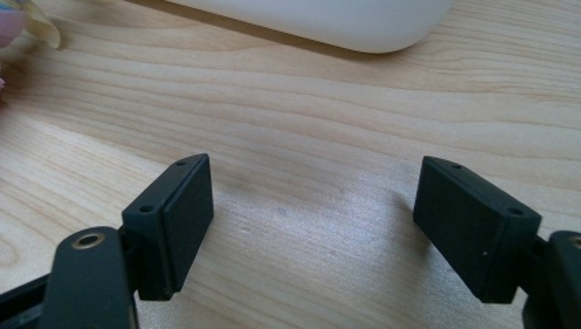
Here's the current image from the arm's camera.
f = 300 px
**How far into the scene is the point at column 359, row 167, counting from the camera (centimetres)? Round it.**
11 centimetres from the camera.

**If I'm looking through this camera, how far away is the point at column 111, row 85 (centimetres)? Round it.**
It's 13 centimetres away.

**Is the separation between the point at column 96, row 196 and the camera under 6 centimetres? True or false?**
false

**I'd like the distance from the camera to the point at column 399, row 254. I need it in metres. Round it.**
It's roughly 0.10 metres from the lens.

